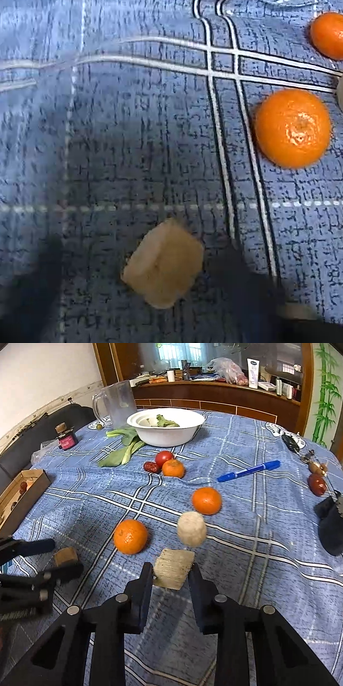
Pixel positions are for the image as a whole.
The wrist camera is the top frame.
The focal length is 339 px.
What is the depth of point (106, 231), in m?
0.129
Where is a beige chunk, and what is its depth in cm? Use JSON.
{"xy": [164, 271], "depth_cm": 10.4}
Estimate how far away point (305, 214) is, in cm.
13.8
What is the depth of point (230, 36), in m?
0.178
